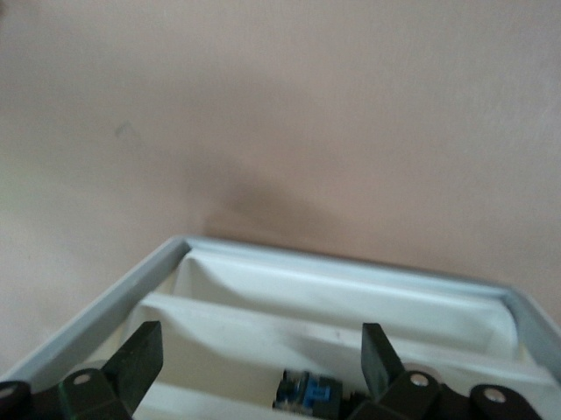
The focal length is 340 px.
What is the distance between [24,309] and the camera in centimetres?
40.0

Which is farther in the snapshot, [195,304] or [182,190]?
[182,190]

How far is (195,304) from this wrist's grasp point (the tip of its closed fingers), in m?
0.075

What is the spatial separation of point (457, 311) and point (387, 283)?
5.4 centimetres

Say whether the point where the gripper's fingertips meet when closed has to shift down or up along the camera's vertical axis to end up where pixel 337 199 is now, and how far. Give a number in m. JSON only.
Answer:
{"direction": "up", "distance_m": 0.073}

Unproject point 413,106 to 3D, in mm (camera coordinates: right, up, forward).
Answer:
(89, 74, 232)

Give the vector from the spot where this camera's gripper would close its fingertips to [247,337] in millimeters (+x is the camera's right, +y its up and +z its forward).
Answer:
(-12, -17, 52)

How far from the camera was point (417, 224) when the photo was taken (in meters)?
0.259

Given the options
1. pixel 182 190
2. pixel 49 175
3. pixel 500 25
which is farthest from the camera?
pixel 49 175

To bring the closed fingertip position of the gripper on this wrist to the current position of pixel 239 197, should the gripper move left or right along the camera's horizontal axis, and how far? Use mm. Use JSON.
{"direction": "left", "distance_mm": 26}

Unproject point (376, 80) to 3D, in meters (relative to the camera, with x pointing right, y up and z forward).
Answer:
(0.064, 0.091, 0.232)

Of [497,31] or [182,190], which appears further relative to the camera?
[182,190]

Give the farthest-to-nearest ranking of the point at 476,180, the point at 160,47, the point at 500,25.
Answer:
the point at 160,47 > the point at 476,180 > the point at 500,25

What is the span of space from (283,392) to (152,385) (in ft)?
0.286

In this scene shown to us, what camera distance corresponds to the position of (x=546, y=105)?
214 mm

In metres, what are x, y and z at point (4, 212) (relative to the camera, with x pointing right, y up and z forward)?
(-0.294, 0.002, 0.356)

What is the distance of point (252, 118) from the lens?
0.261 m

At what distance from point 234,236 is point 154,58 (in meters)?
0.158

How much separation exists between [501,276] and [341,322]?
127 millimetres

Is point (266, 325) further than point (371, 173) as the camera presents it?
No

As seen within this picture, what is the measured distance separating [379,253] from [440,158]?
0.281 feet

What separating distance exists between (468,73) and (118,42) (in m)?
0.258

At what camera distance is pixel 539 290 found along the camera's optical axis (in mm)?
254

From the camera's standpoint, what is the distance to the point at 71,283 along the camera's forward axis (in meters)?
0.367

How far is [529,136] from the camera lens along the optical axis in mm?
222

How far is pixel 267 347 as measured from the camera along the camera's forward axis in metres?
0.216

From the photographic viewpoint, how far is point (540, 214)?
0.236m
